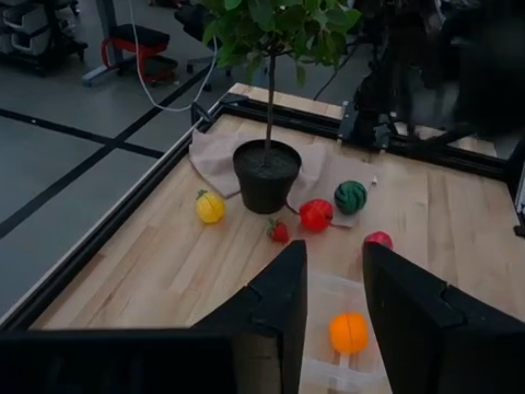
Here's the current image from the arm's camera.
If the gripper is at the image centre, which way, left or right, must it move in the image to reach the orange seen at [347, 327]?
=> right
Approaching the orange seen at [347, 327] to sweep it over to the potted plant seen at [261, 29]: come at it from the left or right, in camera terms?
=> right
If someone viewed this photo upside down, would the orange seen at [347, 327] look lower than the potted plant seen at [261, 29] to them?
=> no
